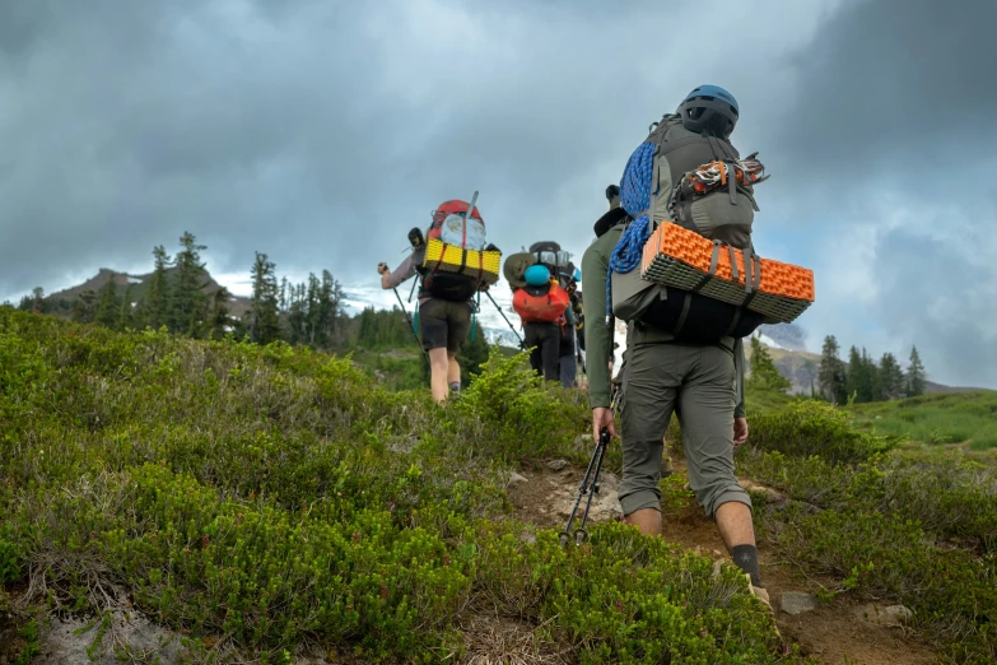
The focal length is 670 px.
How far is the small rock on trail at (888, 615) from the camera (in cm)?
429.1
